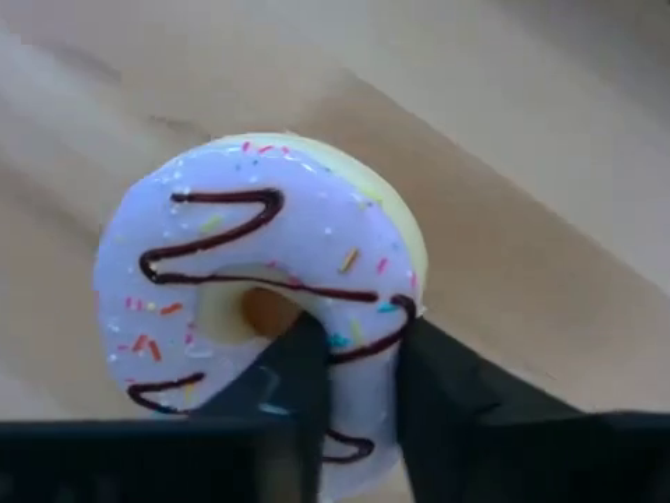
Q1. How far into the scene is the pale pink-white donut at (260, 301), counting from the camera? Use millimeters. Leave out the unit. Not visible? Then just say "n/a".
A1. 100

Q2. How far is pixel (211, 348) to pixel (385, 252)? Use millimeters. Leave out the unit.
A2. 42

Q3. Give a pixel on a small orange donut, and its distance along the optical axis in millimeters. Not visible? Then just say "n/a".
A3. n/a

